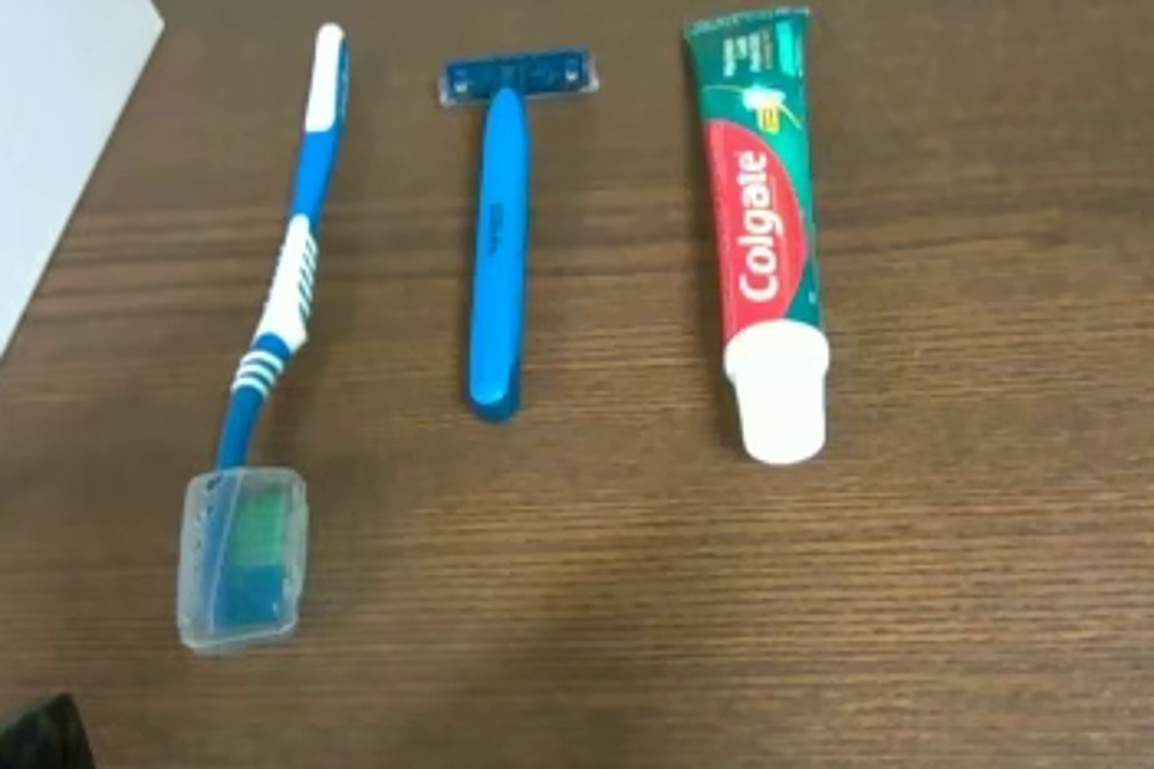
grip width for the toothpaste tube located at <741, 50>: 2.1 cm
